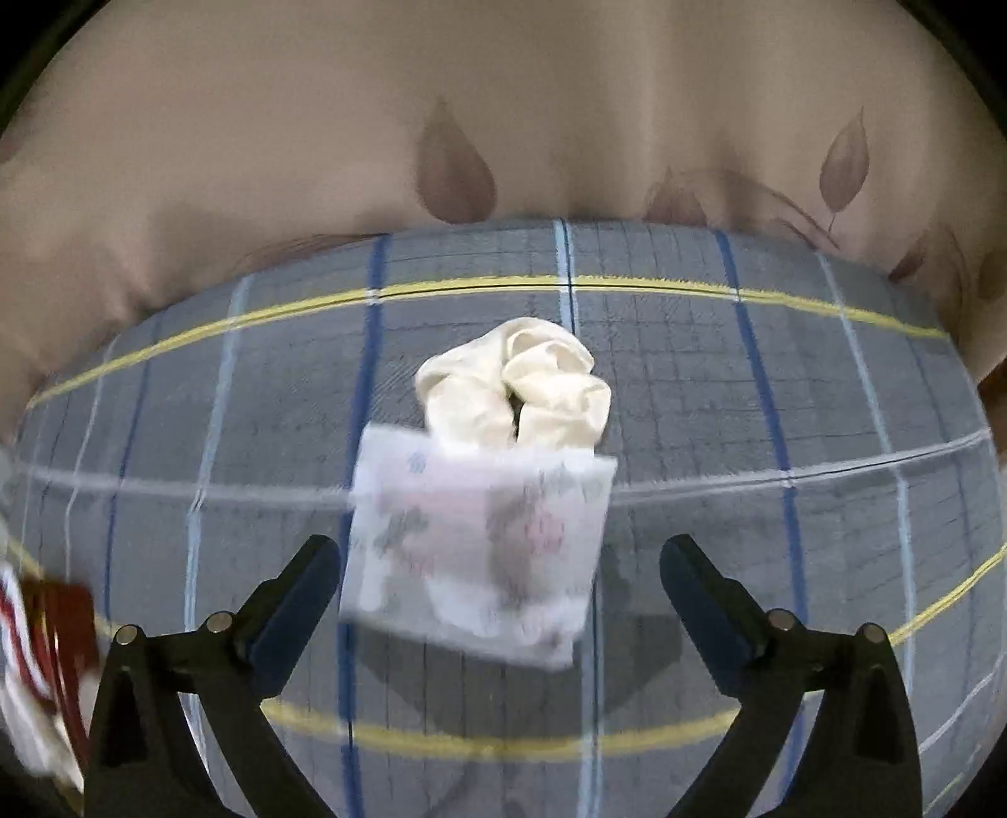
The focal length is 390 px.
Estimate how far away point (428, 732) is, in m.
0.12
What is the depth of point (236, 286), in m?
0.21
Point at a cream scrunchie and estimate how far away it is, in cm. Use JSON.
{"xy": [533, 359], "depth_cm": 15.2}
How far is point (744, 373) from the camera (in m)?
0.17
